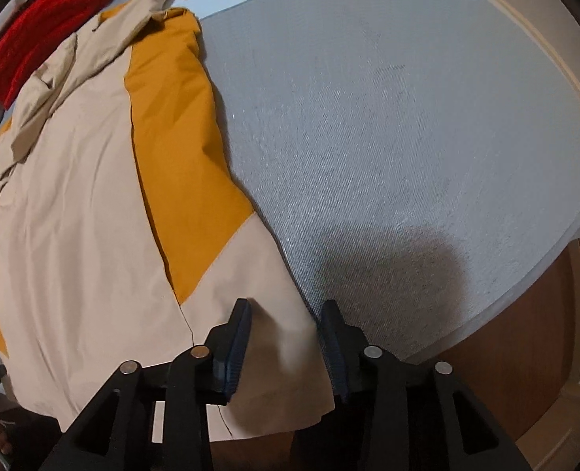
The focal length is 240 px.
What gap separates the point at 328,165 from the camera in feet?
0.482

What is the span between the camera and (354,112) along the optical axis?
15.2 cm

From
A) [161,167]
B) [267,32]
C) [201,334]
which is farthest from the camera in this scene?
[267,32]

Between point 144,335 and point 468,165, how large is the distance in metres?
0.251

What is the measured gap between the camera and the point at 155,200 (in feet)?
0.468

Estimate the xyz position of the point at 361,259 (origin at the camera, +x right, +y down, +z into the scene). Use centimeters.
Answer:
(4.1, 1.4, 13.5)

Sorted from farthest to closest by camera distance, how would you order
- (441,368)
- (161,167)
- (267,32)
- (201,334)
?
(267,32) → (161,167) → (201,334) → (441,368)

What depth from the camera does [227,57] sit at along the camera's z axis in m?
0.175

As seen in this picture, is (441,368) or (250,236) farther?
(250,236)

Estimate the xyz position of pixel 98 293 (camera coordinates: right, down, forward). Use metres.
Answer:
(-0.141, 0.042, 0.136)

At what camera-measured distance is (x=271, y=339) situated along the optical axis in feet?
0.393

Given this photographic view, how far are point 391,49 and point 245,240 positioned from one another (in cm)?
21.0

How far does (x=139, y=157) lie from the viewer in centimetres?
15.1

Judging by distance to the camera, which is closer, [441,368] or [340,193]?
[441,368]

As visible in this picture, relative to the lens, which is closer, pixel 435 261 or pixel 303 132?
pixel 435 261

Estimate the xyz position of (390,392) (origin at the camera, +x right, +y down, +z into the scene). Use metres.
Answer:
(0.030, 0.045, 0.056)

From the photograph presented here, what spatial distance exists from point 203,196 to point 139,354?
113 mm

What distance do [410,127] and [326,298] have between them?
129mm

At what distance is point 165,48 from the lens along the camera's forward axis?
0.172 meters

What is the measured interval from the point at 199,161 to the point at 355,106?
0.113 m

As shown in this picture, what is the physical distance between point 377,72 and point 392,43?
0.185 feet

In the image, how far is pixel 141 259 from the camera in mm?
138

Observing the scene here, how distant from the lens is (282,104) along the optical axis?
0.158 meters
